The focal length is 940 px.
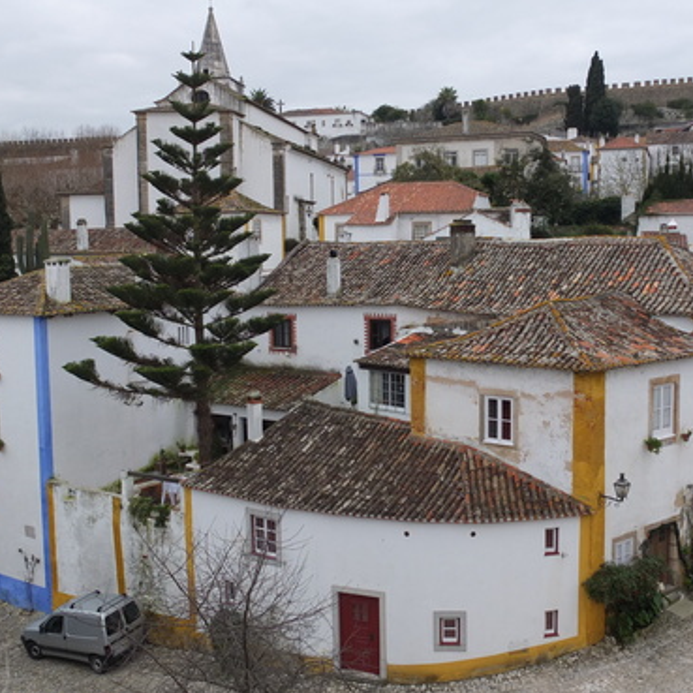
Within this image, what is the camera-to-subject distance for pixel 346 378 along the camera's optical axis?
23000 millimetres

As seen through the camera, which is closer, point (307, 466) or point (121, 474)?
point (307, 466)

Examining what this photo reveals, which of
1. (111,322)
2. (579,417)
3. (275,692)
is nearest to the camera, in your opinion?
(275,692)

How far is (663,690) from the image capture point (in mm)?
14456

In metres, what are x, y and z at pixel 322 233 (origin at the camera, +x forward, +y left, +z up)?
(43.13, 1.11, 5.15)

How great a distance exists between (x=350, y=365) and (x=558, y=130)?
6001 centimetres

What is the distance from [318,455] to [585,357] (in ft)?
17.1

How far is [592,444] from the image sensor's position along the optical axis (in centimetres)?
1543

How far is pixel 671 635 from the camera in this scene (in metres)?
16.0

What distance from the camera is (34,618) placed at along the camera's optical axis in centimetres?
2116

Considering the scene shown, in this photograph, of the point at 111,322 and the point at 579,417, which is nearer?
the point at 579,417

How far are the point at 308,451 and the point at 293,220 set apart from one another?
2599 cm

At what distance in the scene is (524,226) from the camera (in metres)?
36.5

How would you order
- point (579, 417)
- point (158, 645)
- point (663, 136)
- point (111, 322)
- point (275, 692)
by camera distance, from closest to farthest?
1. point (275, 692)
2. point (579, 417)
3. point (158, 645)
4. point (111, 322)
5. point (663, 136)

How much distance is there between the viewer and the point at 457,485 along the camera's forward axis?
51.5 ft

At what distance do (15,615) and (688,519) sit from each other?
48.1 feet

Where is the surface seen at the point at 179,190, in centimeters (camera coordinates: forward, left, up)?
(2180, 383, 358)

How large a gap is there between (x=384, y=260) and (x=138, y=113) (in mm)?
14800

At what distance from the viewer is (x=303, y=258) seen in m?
27.8

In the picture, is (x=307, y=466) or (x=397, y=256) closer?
(x=307, y=466)

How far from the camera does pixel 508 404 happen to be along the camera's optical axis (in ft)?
53.8

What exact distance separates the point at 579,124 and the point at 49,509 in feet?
213

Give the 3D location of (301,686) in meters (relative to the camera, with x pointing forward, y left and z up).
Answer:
(14.17, 0.67, -5.07)
